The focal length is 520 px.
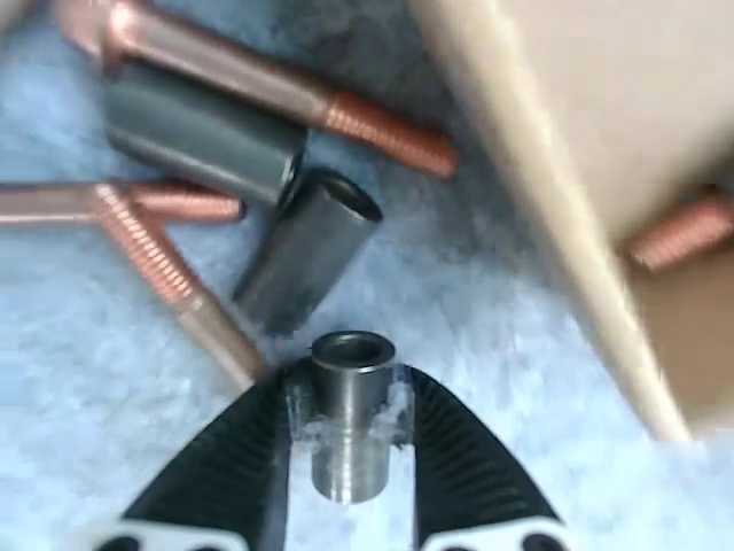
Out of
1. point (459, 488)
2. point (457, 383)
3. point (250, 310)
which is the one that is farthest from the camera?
point (457, 383)

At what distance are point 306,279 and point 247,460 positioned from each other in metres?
0.037

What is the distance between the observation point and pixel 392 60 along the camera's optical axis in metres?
0.100

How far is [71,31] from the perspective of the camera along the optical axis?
87mm

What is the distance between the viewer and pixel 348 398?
0.103 m

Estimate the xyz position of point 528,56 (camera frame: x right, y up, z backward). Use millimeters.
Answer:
(28, 41, -98)

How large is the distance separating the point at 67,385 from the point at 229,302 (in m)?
0.052

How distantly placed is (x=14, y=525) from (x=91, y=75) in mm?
143

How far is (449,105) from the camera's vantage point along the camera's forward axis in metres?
0.103

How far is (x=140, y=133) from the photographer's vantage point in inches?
3.71

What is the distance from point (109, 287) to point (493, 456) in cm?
9.5

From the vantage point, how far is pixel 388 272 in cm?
12.0

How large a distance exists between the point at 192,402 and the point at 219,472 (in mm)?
56

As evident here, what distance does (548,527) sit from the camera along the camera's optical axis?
76 millimetres

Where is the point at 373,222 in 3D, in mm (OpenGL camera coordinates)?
(-1, 11, -104)

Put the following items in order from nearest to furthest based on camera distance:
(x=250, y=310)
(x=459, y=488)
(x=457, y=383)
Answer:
(x=459, y=488) < (x=250, y=310) < (x=457, y=383)

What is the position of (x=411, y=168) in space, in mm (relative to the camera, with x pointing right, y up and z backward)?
(6, 23, -109)

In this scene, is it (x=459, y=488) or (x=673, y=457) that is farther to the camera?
(x=673, y=457)

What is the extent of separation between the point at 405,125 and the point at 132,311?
80 mm

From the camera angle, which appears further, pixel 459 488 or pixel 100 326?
pixel 100 326

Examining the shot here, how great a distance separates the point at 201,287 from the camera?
11.1cm

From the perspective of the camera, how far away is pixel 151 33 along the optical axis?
0.088 m

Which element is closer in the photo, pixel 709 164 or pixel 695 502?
pixel 709 164
